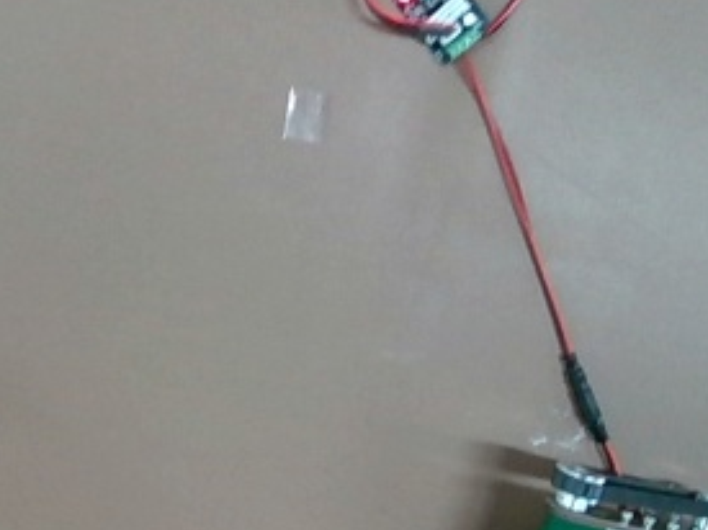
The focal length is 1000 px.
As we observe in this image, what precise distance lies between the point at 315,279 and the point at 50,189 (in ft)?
0.536

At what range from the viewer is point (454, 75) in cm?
59.8

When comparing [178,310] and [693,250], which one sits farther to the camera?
[693,250]

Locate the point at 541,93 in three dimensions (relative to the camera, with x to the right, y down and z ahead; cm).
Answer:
(10.8, -10.0, 61.0)

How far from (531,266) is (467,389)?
84mm

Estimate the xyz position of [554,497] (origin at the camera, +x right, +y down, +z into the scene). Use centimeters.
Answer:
(11.3, 13.3, 58.2)

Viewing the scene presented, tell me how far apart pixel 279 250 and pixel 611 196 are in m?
0.202

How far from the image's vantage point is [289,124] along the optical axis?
58.2 centimetres

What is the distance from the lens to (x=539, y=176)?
2.019 ft

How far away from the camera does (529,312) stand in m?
0.625

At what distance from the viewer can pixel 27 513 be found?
576 millimetres

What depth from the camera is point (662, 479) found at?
0.656m

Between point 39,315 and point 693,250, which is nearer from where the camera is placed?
point 39,315

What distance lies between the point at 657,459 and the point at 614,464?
3.1cm

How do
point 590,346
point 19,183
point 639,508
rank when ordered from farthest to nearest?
point 590,346 → point 639,508 → point 19,183

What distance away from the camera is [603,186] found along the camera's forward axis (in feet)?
2.048

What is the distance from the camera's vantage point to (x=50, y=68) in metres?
0.550

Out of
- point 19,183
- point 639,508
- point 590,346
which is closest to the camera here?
point 19,183

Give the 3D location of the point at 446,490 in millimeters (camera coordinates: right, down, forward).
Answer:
(56, 140, 628)

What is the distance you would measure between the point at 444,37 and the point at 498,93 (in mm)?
48

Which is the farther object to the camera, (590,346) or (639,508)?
(590,346)

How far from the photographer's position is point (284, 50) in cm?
57.6

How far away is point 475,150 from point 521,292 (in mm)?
90
